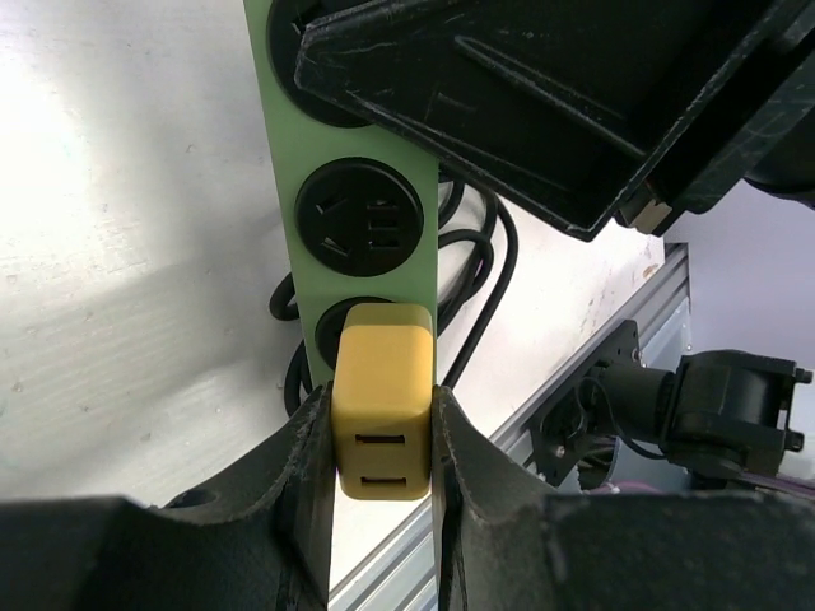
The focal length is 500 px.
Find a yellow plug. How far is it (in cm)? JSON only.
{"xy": [380, 399], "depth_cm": 12.2}
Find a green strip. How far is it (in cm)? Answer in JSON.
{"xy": [288, 126], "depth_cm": 12.6}
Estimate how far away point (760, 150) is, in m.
0.11
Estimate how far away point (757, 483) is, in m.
0.34
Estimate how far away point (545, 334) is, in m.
0.39
